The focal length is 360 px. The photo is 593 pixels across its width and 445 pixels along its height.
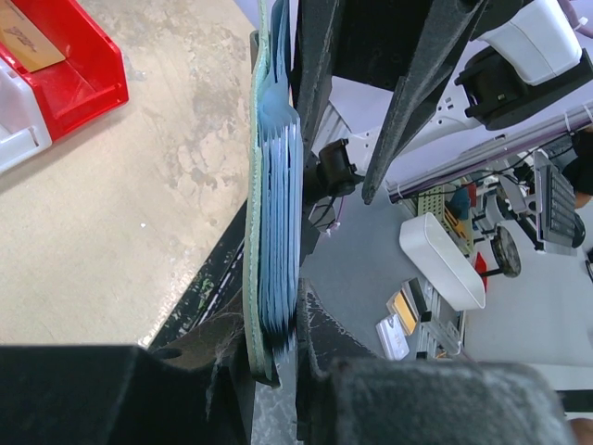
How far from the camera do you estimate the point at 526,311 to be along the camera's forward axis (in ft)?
8.947

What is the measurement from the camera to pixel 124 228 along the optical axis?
0.447m

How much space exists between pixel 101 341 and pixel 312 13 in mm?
399

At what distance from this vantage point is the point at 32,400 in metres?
0.030

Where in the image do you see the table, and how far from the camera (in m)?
(120, 213), 0.450 m

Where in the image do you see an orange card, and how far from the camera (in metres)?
(26, 43), 0.421 metres

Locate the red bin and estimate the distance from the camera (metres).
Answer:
(88, 79), 0.460 metres

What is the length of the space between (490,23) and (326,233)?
1.661ft

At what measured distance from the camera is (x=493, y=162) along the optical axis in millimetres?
821

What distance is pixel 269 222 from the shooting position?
9.6cm

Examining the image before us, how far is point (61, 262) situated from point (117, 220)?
0.080m

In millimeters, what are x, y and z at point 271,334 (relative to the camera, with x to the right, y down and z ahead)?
(-8, 29, 96)

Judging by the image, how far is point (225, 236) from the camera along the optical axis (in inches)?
21.91

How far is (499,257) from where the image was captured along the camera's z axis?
214.2 cm

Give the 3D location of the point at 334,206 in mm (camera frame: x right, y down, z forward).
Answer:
(73, -42, 779)

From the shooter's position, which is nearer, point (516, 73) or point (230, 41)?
point (516, 73)

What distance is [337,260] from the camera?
73.0 cm

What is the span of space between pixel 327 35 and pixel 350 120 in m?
0.807

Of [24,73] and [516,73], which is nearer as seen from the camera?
[24,73]

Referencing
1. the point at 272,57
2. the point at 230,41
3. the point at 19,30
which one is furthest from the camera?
the point at 230,41
